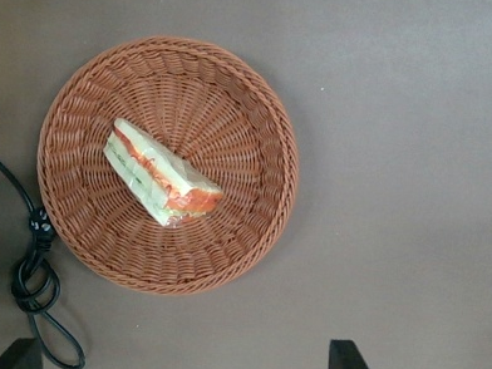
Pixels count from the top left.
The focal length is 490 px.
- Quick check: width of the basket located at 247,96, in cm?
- 29.3cm
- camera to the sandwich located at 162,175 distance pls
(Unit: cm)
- 49.3cm
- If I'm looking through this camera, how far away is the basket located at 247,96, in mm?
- 543mm
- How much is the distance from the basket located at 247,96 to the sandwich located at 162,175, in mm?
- 136mm
